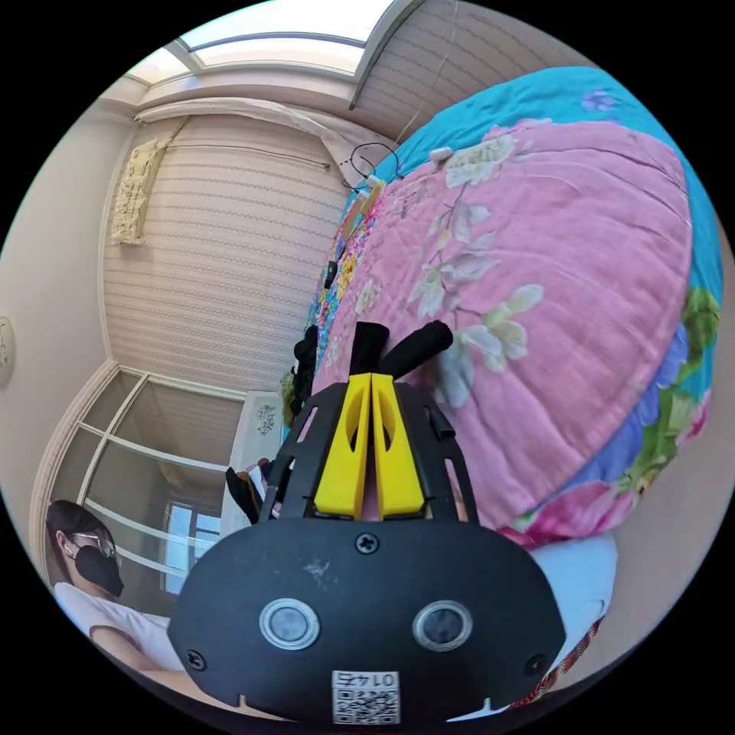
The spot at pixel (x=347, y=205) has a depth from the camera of 125.7 centimetres.
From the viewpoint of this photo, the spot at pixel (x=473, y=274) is 20.5 centimetres away.
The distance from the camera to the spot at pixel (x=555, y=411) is 11.3 centimetres.
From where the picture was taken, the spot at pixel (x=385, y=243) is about 47.8 centimetres away.
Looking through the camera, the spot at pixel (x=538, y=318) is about 13.1 centimetres away.
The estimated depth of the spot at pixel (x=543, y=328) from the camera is 12.7 centimetres.
